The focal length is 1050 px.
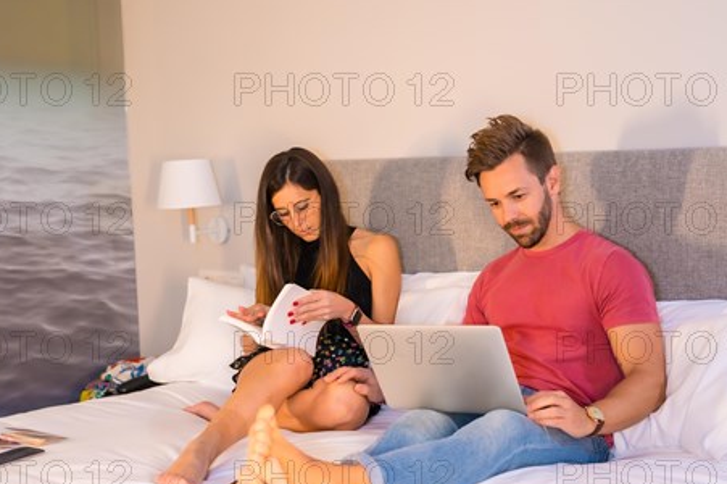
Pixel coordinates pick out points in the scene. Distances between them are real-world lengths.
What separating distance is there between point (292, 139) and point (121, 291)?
1050mm

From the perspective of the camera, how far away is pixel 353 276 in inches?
117

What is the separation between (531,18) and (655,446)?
1303 millimetres

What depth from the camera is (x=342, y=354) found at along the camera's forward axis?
2.75 metres

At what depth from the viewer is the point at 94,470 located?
2.24m

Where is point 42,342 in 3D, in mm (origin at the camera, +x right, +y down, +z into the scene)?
(-1189, 374, 3915)

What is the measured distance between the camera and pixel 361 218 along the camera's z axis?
3365 mm

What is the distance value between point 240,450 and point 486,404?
590mm

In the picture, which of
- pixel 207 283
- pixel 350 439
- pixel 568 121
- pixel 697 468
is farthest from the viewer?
pixel 207 283

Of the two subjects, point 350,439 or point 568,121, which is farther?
point 568,121

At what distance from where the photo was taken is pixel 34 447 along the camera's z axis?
2.44 meters

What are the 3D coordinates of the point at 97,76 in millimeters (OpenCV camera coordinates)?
(-1022, -635, 4078)

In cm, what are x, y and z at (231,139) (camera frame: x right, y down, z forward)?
(-48, -37, 382)

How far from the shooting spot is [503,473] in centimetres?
204

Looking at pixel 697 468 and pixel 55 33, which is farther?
pixel 55 33

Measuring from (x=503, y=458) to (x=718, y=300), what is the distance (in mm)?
900

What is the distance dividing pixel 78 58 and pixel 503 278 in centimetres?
217

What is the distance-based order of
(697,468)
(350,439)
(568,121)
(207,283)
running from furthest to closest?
(207,283) → (568,121) → (350,439) → (697,468)

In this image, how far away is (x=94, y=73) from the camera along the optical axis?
4.07m

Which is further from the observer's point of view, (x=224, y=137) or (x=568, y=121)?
(x=224, y=137)

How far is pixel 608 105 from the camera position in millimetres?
2866

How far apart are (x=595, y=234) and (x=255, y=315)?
0.92 meters

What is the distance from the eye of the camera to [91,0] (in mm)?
4053
